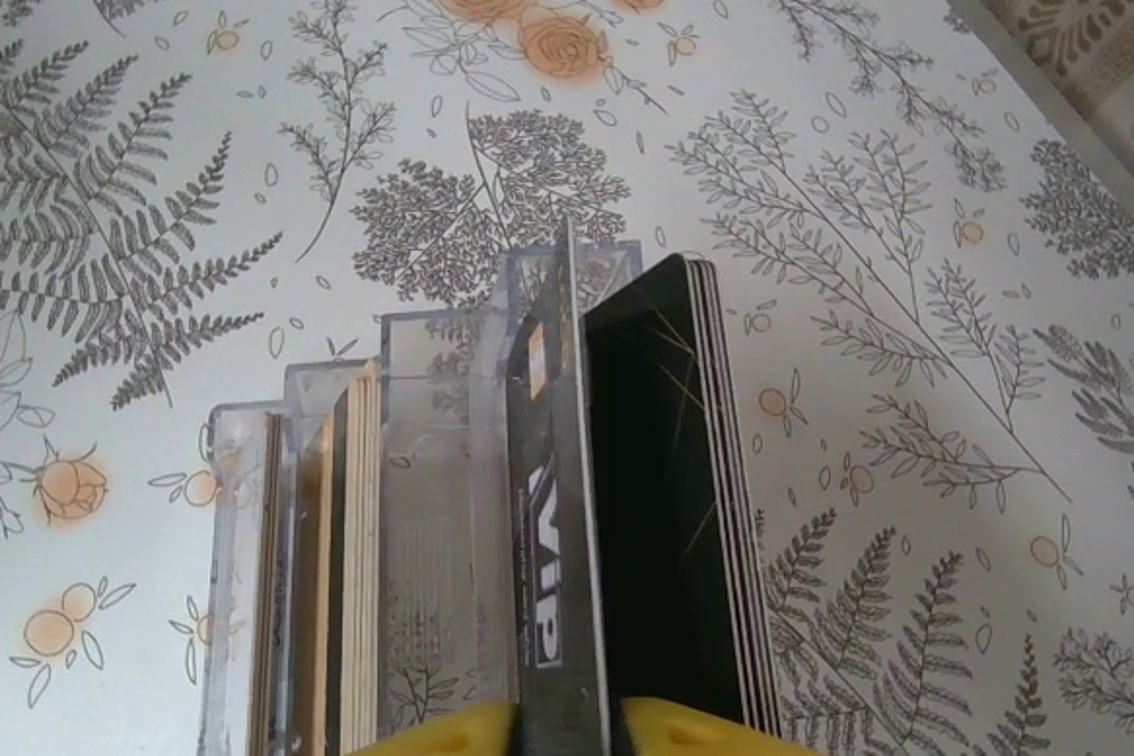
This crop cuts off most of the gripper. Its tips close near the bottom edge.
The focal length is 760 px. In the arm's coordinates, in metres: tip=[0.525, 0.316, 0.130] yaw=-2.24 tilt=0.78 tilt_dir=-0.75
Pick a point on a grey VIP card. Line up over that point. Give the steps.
Grey VIP card: pixel (559, 622)
Spot straight below the gripper: (569, 735)
Gap right in the picture ~ -0.002 m
Gap up in the picture ~ 0.014 m
Picture right, in the arm's axes = (cos(yaw), sin(yaw)) = (cos(-2.24), sin(-2.24)) = (-0.620, -0.784)
Picture up, in the arm's axes = (-sin(yaw), cos(yaw)) = (0.784, -0.620)
Move = gap right * picture right + gap up * picture up = -0.002 * (-0.620, -0.784) + 0.014 * (0.784, -0.620) = (0.012, -0.007) m
Goal = tip + move = (0.525, 0.316) + (0.012, -0.007) = (0.537, 0.309) m
Length of the move = sqrt(0.012**2 + (-0.007)**2) = 0.014 m
Lined up before the move (within 0.02 m)? 0.014 < 0.02, so yes
